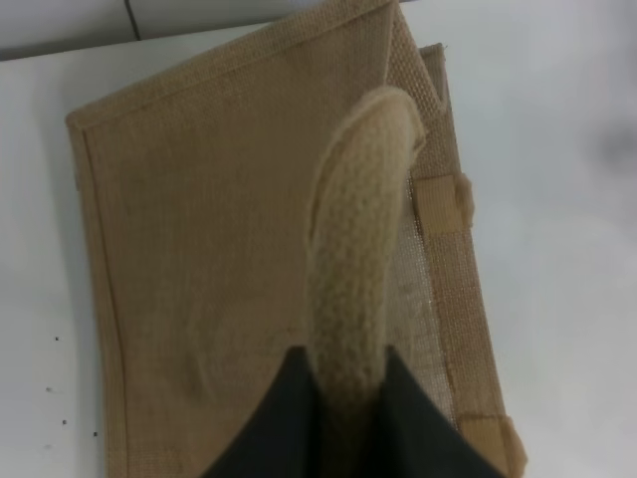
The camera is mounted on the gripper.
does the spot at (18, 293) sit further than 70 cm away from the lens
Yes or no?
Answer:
No
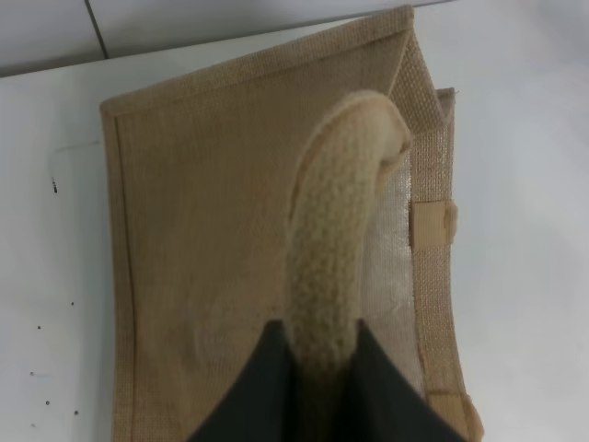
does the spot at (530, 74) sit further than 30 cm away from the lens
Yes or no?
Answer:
Yes
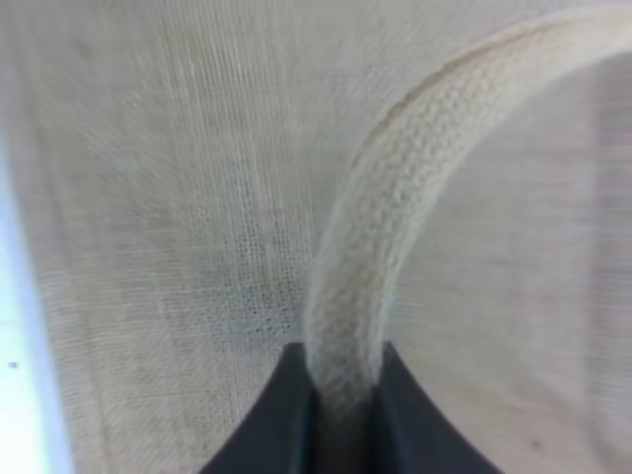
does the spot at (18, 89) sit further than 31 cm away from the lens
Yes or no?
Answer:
No
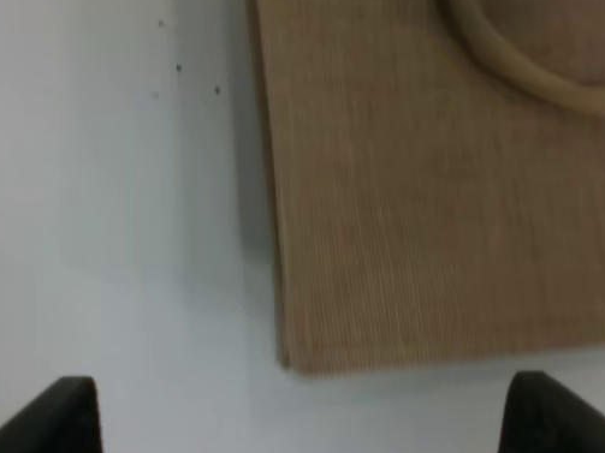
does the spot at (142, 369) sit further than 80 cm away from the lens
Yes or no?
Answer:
No
